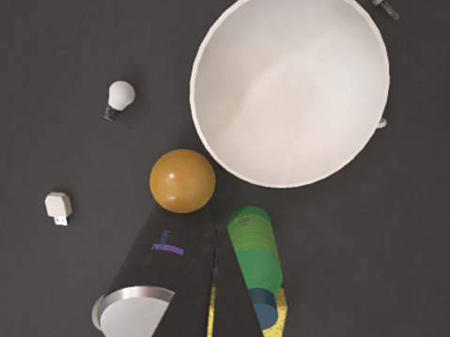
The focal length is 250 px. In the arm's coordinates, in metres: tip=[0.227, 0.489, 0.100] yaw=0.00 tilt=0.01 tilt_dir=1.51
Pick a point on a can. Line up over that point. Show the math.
Can: pixel (150, 275)
Spot straight below the gripper: (225, 154)
Gap right in the picture ≈ -0.045 m
Gap up in the picture ≈ -0.041 m
Picture right, in the arm's axes = (cos(yaw), sin(yaw)) = (cos(0.00), sin(0.00)) = (1.000, 0.000)
Picture up, in the arm's axes = (-sin(yaw), cos(yaw)) = (0.000, 1.000)
Move = gap right · picture right + gap up · picture up = -0.045 · (1.000, 0.000) + (-0.041) · (0.000, 1.000) = (-0.045, -0.041) m
New position = tip + move = (0.227, 0.489) + (-0.045, -0.041) = (0.182, 0.448) m
Length of the move = √((-0.045)² + (-0.041)²) = 0.061 m
Already lined up (within 0.02 m)? 0.061 ≥ 0.02, so no
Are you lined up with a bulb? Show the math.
Bulb: pixel (118, 99)
Spot straight below the gripper: (225, 154)
Gap right in the picture ≈ -0.085 m
Gap up in the picture ≈ 0.055 m
Picture right, in the arm's axes = (cos(yaw), sin(yaw)) = (cos(0.00), sin(0.00)) = (1.000, 0.000)
Picture up, in the arm's axes = (-sin(yaw), cos(yaw)) = (0.000, 1.000)
Move = gap right · picture right + gap up · picture up = -0.085 · (1.000, 0.000) + 0.055 · (0.000, 1.000) = (-0.085, 0.055) m
New position = tip + move = (0.227, 0.489) + (-0.085, 0.055) = (0.142, 0.544) m
Length of the move = √((-0.085)² + 0.055²) = 0.101 m
Lined up (within 0.02 m)? 0.101 ≥ 0.02, so no
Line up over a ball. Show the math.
Ball: pixel (182, 181)
Spot straight below the gripper: (225, 154)
Gap right in the picture ≈ -0.032 m
Gap up in the picture ≈ -0.002 m
Picture right, in the arm's axes = (cos(yaw), sin(yaw)) = (cos(0.00), sin(0.00)) = (1.000, 0.000)
Picture up, in the arm's axes = (-sin(yaw), cos(yaw)) = (0.000, 1.000)
Move = gap right · picture right + gap up · picture up = -0.032 · (1.000, 0.000) + (-0.002) · (0.000, 1.000) = (-0.032, -0.002) m
New position = tip + move = (0.227, 0.489) + (-0.032, -0.002) = (0.195, 0.487) m
Length of the move = √((-0.032)² + (-0.002)²) = 0.032 m
Already lined up (within 0.02 m)? 0.032 ≥ 0.02, so no
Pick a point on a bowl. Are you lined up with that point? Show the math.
Bowl: pixel (289, 85)
Spot straight below the gripper: (225, 154)
Gap right in the picture ≈ 0.056 m
Gap up in the picture ≈ 0.066 m
Picture right, in the arm's axes = (cos(yaw), sin(yaw)) = (cos(0.00), sin(0.00)) = (1.000, 0.000)
Picture up, in the arm's axes = (-sin(yaw), cos(yaw)) = (0.000, 1.000)
Move = gap right · picture right + gap up · picture up = 0.056 · (1.000, 0.000) + 0.066 · (0.000, 1.000) = (0.056, 0.066) m
New position = tip + move = (0.227, 0.489) + (0.056, 0.066) = (0.283, 0.555) m
Length of the move = √(0.056² + 0.066²) = 0.087 m
Lined up (within 0.02 m)? 0.087 ≥ 0.02, so no
